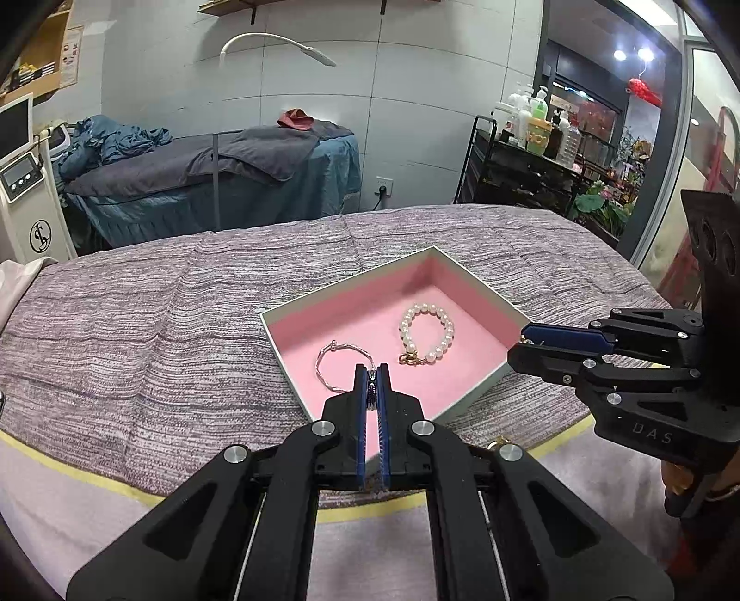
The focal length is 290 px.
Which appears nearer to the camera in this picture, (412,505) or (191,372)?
(412,505)

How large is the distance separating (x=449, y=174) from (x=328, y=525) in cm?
141.8

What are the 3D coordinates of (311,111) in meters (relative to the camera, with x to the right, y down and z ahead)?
(-0.289, -0.928, 1.172)

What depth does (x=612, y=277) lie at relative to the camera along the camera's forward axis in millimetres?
397

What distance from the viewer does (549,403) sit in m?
0.213

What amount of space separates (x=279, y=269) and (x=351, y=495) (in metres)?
0.271

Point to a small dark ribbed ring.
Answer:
[371,387]

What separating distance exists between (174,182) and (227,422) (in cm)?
90.3

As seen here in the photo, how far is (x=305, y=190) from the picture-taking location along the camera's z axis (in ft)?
2.662

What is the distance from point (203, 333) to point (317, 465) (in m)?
0.237

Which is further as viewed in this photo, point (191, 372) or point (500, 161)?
point (500, 161)

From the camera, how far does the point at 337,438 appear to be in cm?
7.7

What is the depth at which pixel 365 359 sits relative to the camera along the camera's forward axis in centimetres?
25.5

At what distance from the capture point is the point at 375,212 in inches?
18.93

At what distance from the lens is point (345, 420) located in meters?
0.087

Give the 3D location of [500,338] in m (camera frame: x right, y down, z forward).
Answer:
(0.133, 0.040, 0.264)

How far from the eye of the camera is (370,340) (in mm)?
271

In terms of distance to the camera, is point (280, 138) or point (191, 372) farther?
point (280, 138)
